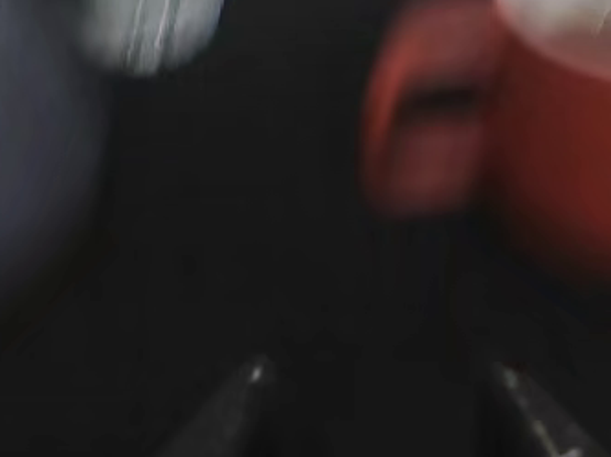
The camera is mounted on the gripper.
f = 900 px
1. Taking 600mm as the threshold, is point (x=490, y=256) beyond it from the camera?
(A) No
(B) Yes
A
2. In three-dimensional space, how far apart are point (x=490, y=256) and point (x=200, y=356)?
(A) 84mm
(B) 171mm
A
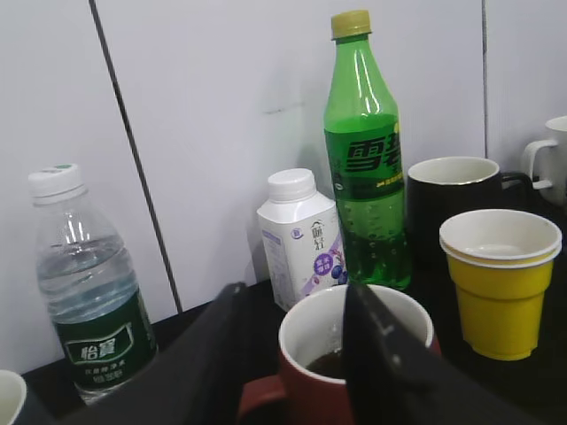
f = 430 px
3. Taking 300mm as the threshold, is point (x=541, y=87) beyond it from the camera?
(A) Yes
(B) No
A
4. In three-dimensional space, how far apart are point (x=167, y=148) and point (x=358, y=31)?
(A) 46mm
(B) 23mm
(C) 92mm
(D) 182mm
D
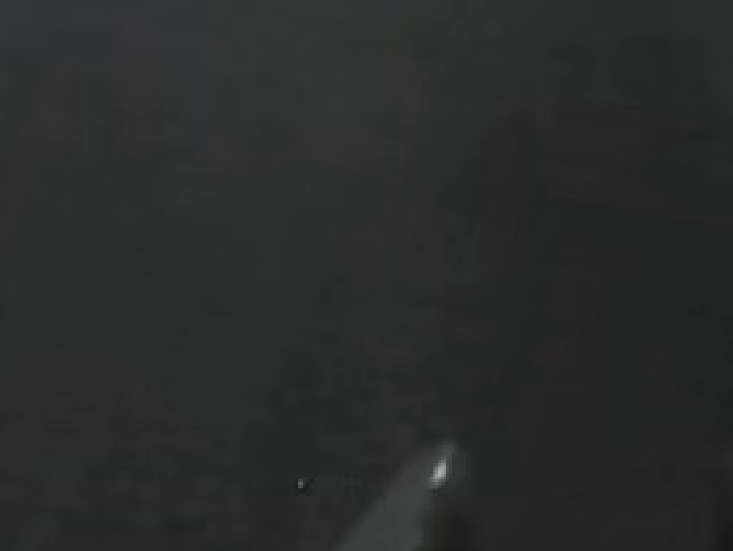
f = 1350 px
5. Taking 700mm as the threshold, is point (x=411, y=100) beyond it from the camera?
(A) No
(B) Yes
A
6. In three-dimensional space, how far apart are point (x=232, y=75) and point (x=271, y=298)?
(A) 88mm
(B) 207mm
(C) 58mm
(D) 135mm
A
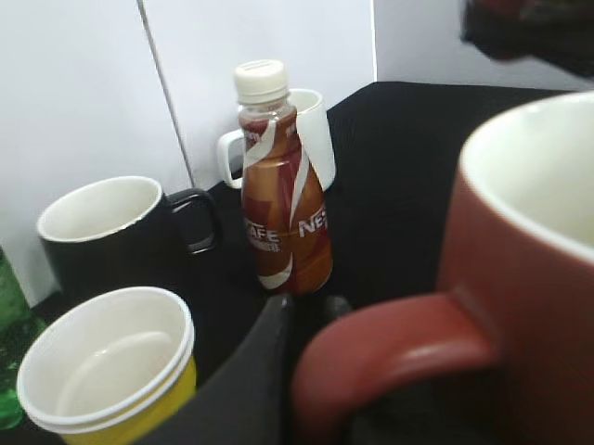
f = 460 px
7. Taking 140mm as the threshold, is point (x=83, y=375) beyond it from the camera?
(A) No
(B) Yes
B
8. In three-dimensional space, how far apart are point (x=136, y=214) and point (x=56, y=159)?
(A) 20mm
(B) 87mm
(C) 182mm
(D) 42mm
B
